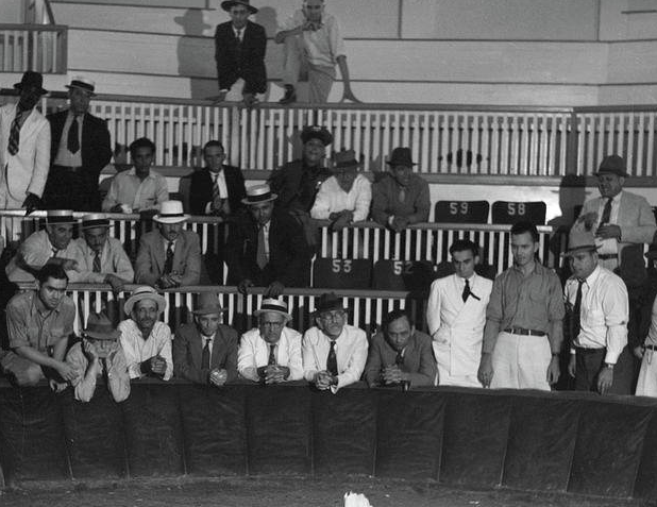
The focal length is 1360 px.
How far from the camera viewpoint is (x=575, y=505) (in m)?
10.2

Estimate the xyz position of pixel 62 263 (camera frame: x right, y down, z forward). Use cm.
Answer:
(-240, 9, 1215)

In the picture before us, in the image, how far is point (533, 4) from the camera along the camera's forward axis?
21.0m

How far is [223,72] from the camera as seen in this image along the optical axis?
16.5 m

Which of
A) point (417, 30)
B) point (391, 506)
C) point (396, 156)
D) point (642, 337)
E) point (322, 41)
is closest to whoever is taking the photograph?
point (391, 506)

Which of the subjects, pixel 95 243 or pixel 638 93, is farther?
pixel 638 93

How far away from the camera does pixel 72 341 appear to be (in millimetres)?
11466

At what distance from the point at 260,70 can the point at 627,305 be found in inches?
268

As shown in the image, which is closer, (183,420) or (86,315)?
(183,420)

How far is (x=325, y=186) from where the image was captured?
1396 cm

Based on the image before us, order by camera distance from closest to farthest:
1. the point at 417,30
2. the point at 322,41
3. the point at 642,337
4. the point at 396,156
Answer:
1. the point at 642,337
2. the point at 396,156
3. the point at 322,41
4. the point at 417,30

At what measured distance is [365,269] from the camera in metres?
13.4

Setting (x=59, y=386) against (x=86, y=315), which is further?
(x=86, y=315)

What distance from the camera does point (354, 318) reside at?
13.4 meters

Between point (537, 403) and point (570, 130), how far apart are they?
251 inches

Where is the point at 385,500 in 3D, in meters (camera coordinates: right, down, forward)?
(0.43, 1.85, 10.18)

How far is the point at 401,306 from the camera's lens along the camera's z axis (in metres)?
13.4

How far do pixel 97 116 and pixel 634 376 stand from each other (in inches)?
282

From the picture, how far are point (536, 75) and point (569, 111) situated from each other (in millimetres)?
3471

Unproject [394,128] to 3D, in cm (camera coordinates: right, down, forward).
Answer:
(80, -151, 1642)

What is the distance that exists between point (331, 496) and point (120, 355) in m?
1.95

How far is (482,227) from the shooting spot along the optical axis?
1363 cm

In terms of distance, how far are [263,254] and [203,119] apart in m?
3.78
